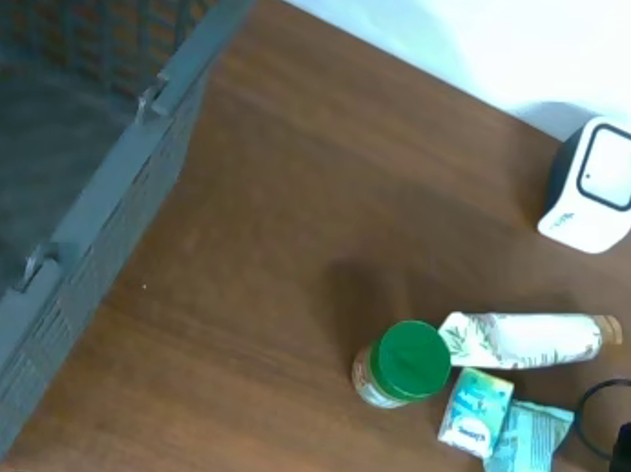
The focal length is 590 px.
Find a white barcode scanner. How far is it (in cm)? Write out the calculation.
Pixel: (604, 155)
Opposite edges: (575, 246), (616, 125)
Size in pixels = √((616 - 575)² + (246 - 125)²) = 128 px
Real size ≈ 13.8 cm
Distance from the camera = focal length · real size / size in pixels = 590 · 13.8 / 128 = 63.6 cm
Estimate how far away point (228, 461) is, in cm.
51.8
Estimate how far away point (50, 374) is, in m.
0.46
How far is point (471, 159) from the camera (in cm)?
69.2
